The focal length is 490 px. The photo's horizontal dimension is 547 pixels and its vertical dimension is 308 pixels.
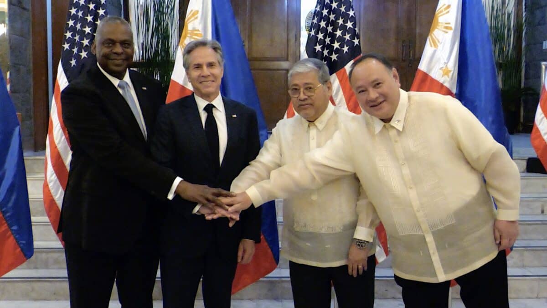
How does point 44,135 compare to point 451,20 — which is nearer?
point 451,20

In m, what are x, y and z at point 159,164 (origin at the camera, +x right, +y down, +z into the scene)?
(-0.42, 0.04, 1.82)

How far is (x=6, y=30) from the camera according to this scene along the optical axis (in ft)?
15.0

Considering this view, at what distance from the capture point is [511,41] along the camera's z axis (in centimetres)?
705

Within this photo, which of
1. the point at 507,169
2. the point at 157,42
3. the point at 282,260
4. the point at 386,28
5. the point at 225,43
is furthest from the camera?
the point at 386,28

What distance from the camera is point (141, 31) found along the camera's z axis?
520 cm

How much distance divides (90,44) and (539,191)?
380 cm

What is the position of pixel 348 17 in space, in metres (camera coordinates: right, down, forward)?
(0.47, -0.86, 3.07)

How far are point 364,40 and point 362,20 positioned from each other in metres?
0.28

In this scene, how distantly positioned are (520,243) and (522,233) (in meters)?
0.15

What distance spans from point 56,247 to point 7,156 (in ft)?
4.49

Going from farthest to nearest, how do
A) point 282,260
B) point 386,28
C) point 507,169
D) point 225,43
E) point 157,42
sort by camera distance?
1. point 386,28
2. point 157,42
3. point 282,260
4. point 225,43
5. point 507,169

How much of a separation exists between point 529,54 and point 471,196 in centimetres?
703

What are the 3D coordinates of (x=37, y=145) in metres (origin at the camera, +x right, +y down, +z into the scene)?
(-2.50, -0.09, 5.15)

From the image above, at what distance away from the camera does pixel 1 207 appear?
7.57ft

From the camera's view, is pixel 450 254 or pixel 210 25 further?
pixel 210 25

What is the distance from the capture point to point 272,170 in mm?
1936

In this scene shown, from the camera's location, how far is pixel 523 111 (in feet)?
25.1

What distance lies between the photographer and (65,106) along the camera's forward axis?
1797mm

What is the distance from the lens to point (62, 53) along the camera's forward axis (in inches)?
123

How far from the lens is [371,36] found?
7.14m

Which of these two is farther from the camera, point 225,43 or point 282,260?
point 282,260

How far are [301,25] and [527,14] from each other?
3.52 metres
